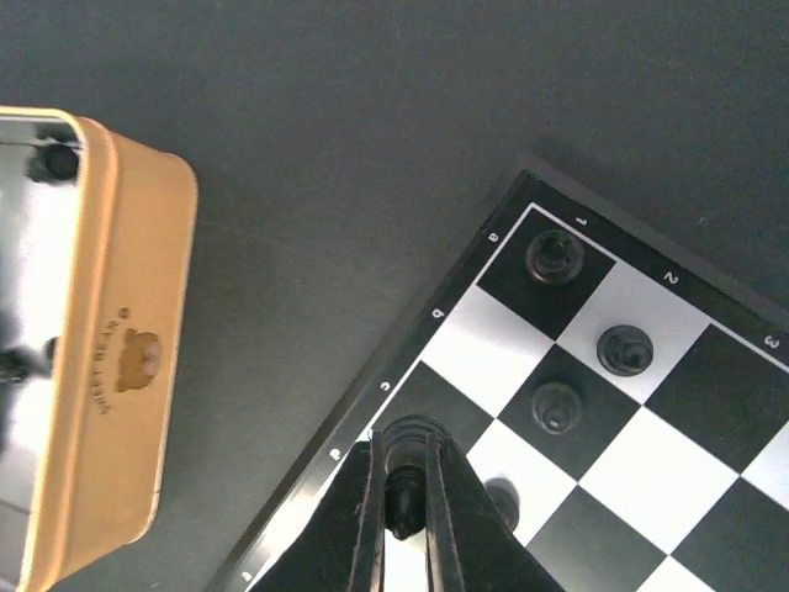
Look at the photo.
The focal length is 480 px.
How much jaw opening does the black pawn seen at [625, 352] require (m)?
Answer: 0.015 m
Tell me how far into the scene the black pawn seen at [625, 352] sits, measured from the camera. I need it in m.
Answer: 0.142 m
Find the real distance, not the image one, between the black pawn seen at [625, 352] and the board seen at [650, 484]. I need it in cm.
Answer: 4.1 cm
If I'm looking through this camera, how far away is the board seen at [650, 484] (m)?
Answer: 0.144 m
